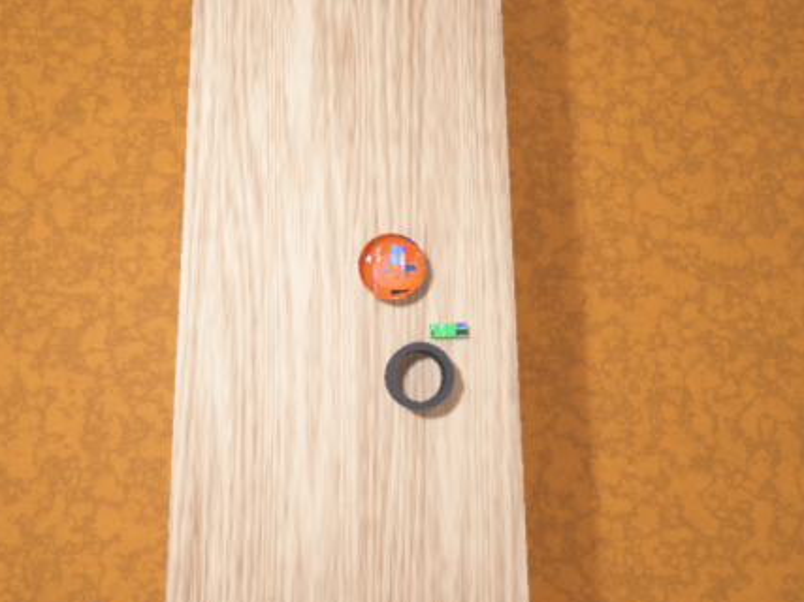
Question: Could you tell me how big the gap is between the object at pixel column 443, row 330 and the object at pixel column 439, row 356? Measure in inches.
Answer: approx. 0.6 inches

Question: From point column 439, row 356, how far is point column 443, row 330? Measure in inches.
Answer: approx. 2.2 inches

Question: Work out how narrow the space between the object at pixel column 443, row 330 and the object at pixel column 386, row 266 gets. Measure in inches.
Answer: approx. 2.2 inches

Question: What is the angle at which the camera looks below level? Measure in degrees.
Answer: approx. 78 deg

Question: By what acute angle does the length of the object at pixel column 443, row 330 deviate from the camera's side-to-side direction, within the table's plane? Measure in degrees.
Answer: approx. 2 deg

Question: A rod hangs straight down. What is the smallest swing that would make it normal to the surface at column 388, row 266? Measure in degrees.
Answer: approx. 1 deg

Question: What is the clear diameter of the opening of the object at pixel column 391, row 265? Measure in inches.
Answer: approx. 4.0 inches

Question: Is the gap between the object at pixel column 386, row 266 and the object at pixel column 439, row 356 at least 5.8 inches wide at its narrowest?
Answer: no

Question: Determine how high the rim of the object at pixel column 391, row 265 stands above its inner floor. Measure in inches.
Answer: approx. 1.4 inches

